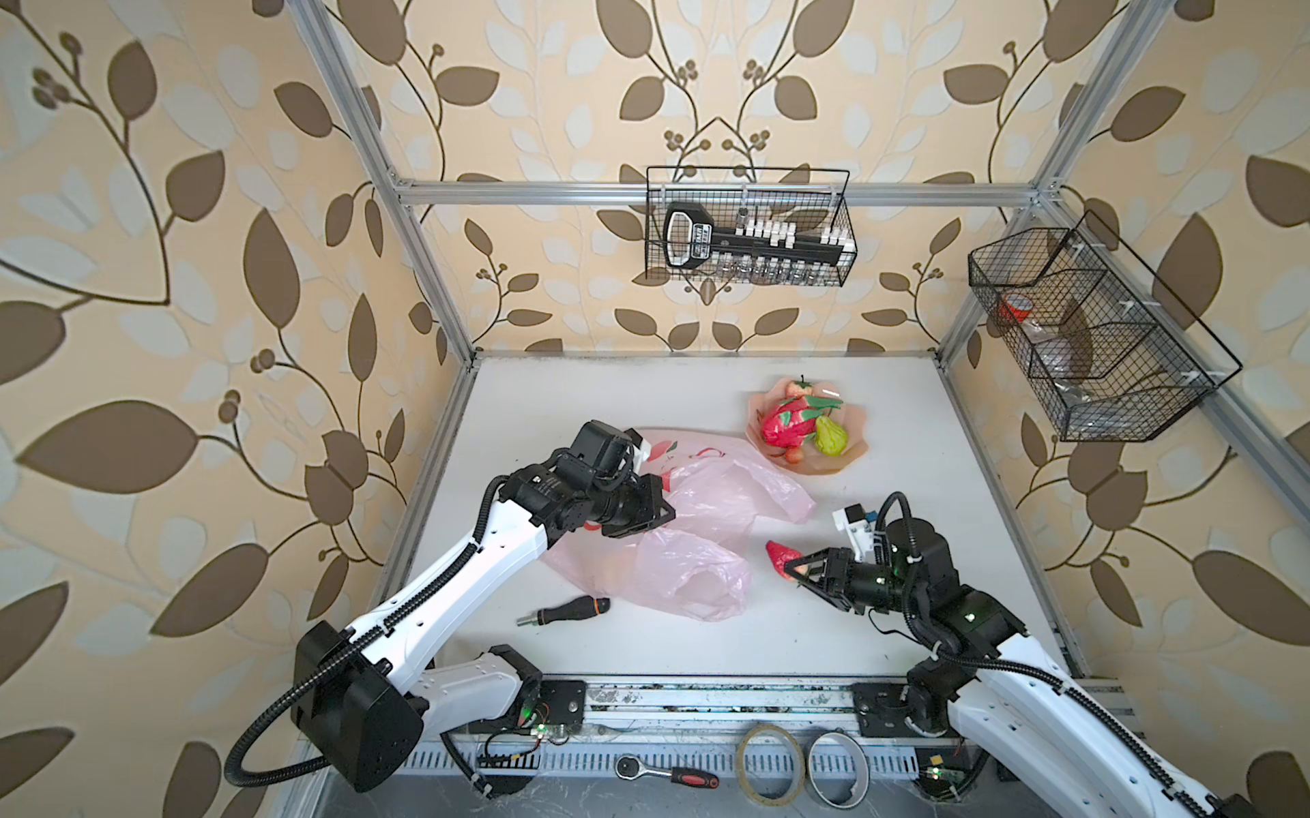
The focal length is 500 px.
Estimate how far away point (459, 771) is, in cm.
70.4
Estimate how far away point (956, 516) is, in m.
0.956
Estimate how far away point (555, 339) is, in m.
1.224
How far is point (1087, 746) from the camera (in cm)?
46.8
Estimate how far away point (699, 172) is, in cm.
91.8
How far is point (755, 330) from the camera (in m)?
1.210
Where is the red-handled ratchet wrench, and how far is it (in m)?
(631, 767), 0.697 m
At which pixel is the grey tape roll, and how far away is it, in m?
(859, 785), 0.692 m
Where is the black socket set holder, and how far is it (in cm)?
(692, 241), 85.8 cm
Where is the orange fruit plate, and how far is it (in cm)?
(759, 401), 108.2 cm
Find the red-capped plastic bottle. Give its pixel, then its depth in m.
(1051, 351), 0.720 m
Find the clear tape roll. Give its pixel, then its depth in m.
(797, 781), 0.680 m
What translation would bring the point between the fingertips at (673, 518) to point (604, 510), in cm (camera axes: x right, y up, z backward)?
-8.6, 3.8, 12.8
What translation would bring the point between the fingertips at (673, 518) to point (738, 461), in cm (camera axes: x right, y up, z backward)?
10.9, 7.6, -9.0
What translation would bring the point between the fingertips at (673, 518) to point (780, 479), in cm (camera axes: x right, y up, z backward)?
18.0, 4.5, -8.9
